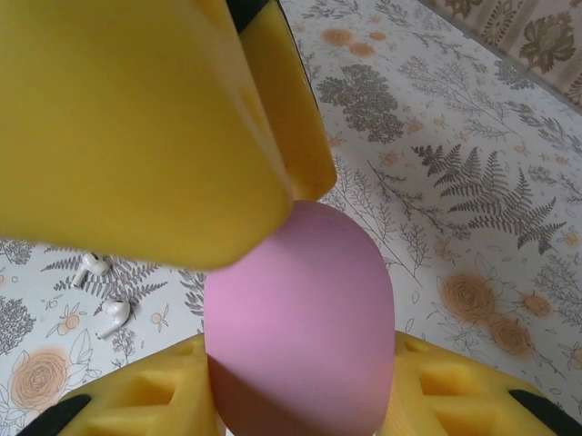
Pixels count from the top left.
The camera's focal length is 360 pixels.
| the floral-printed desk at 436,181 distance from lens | 355 mm |
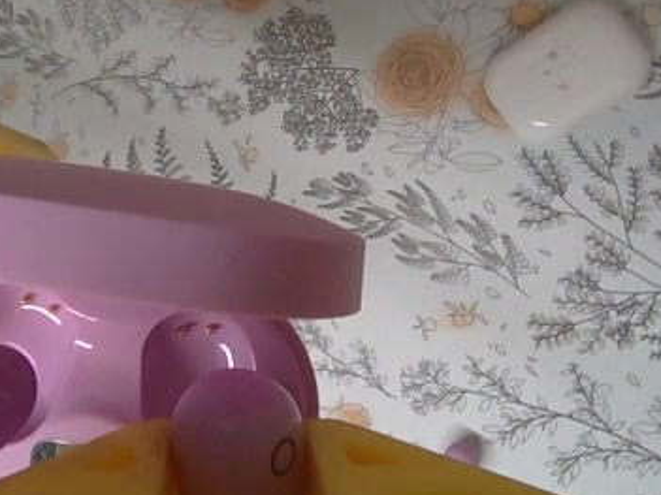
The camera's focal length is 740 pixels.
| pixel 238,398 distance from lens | 83 mm |
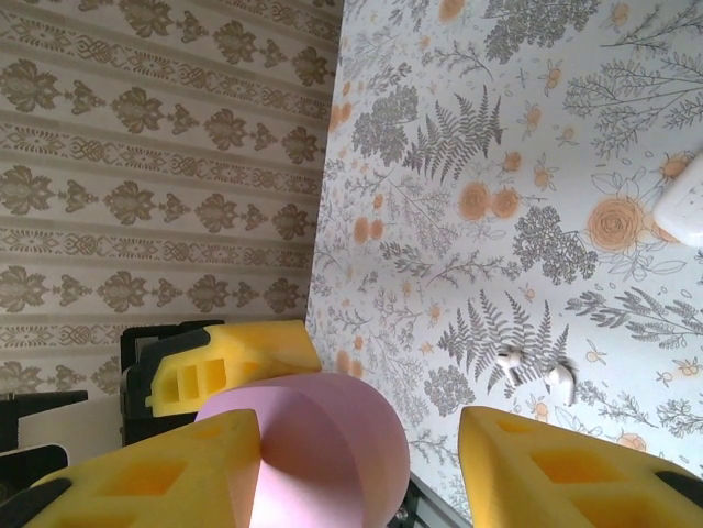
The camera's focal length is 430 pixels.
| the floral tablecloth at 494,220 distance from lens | 423 mm |
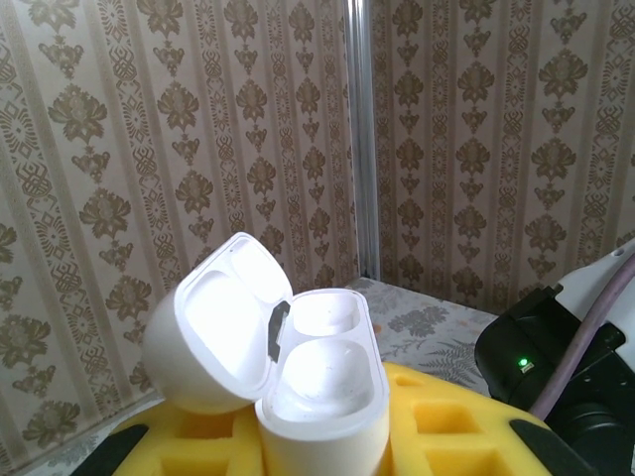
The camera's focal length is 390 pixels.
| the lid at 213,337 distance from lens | 58 mm |
